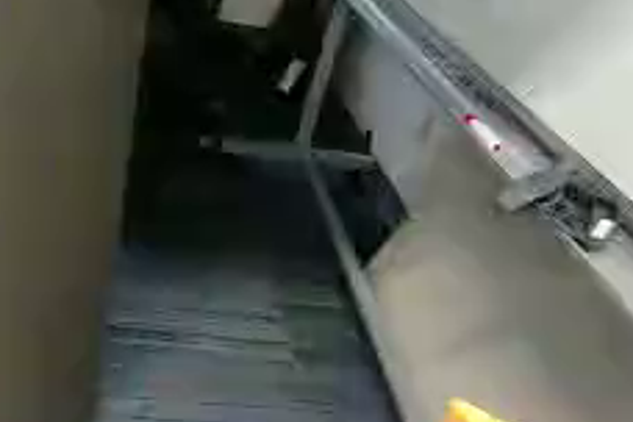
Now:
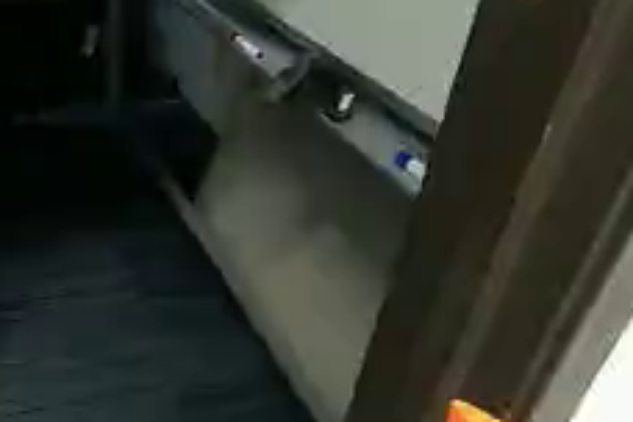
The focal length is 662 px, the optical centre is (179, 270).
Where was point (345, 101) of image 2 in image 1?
[601, 228]
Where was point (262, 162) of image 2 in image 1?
[457, 250]
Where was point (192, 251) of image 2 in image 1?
[352, 323]
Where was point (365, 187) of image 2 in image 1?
[585, 319]
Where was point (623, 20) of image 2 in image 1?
out of view
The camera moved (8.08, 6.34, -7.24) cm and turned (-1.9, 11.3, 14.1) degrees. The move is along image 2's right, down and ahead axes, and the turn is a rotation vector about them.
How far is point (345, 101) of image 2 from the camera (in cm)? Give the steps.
Match in image 1: (601, 228)
Lens distortion: small
Corrected for the turn = (601, 228) rotated by (1.9, -11.3, -14.1) degrees = (416, 133)
Disparity in x = 416 - 345 = 71 px
Pixels from centre = 416 - 179 = 237 px
Depth = (focal length × move right - pixels from centre × move ahead) / disparity = (662 × 8.08 - 237 × (-7.24)) / 71 = (5348.96 - (-1715.88)) / 71 = 7064.84 / 71 = 99.5 cm
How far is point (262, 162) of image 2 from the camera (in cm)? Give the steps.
Match in image 1: (457, 250)
Lens distortion: small
Corrected for the turn = (457, 250) rotated by (1.9, -11.3, -14.1) degrees = (300, 182)
Disparity in x = 300 - 262 = 38 px
Pixels from centre = 300 - 179 = 121 px
Depth = (focal length × move right - pixels from centre × move ahead) / disparity = (662 × 8.08 - 121 × (-7.24)) / 38 = (5348.96 - (-876.04)) / 38 = 6225 / 38 = 163.8 cm
